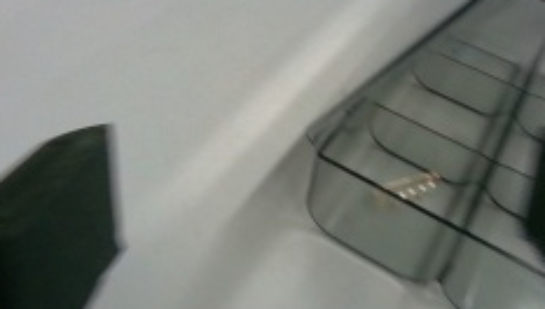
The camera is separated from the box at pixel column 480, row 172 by 25.0 cm.
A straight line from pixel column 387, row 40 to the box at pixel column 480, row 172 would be 10.7 cm long.
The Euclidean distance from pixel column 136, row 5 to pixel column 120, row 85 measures 7.4 cm.
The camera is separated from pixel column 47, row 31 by 28.9 cm.
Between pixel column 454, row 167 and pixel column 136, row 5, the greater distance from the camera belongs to pixel column 136, row 5.
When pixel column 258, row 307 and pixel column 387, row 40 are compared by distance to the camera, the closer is pixel column 258, row 307.
